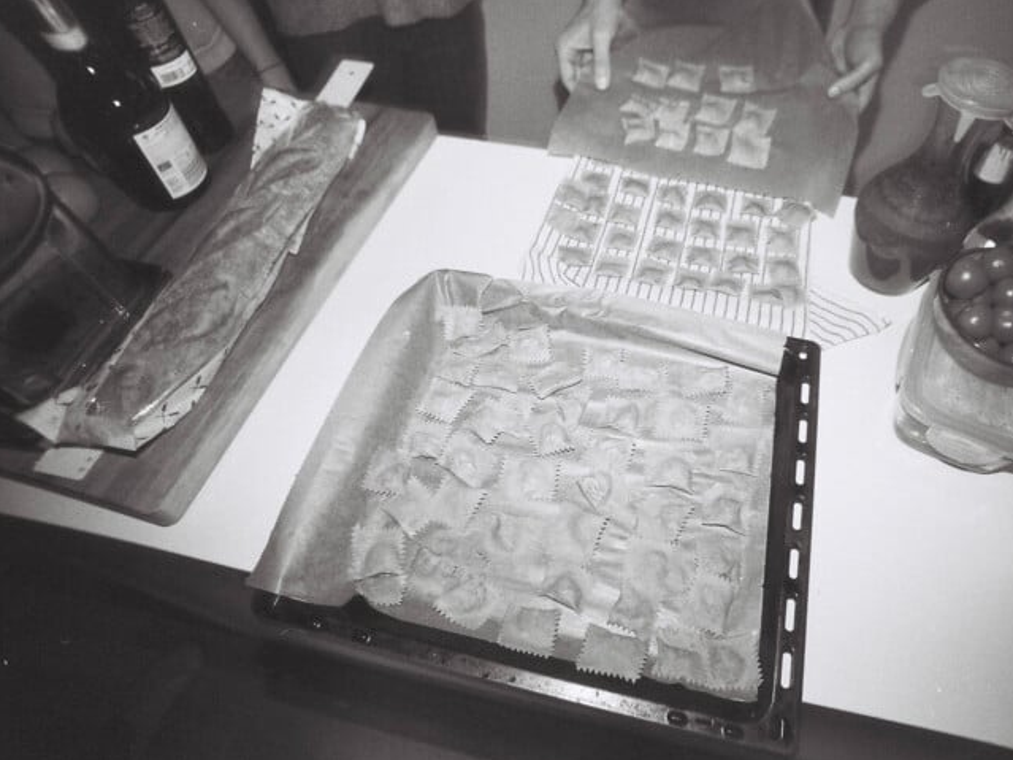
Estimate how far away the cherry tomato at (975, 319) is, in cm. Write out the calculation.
Edges: (953, 322), (992, 322)
Physical size ~ 3.8 cm
Size in pixels = 992 - 953 = 39 px
Focal length ~ 620 px
Depth = focal length * physical size / size in pixels = 620 * 3.8 / 39 = 60.4 cm
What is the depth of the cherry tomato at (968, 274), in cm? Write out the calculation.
Edges: (943, 280), (988, 280)
Physical size ~ 4.6 cm
Size in pixels = 988 - 943 = 45 px
Depth = focal length * physical size / size in pixels = 620 * 4.6 / 45 = 63.4 cm
